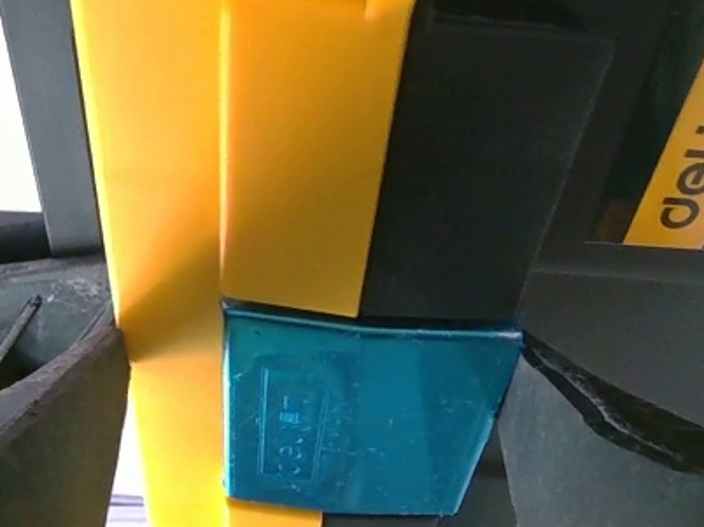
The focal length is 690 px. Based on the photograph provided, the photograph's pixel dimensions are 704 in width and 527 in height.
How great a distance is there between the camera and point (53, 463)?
3.98 inches

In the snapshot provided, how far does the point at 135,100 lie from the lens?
10.4cm

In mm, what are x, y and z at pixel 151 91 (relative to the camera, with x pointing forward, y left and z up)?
(103, 31, 26)

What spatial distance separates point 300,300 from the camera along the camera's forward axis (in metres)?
0.122

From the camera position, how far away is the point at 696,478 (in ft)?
0.245

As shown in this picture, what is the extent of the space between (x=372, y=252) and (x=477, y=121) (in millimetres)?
28

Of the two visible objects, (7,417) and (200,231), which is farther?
(200,231)

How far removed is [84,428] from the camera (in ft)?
0.378

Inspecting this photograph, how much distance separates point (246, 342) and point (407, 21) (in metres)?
0.064

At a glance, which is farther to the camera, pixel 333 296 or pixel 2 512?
pixel 333 296

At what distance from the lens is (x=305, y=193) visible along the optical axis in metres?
0.110

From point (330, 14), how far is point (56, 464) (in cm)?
7.8

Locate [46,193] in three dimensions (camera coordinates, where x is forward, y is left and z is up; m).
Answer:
(0.201, 0.092, 0.021)

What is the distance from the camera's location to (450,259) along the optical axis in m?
0.117

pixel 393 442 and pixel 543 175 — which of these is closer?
pixel 543 175

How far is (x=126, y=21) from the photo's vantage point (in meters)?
0.097

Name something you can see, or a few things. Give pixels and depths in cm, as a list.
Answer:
- teal latch (352, 419): 13.7 cm

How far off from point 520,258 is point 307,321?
0.127 ft
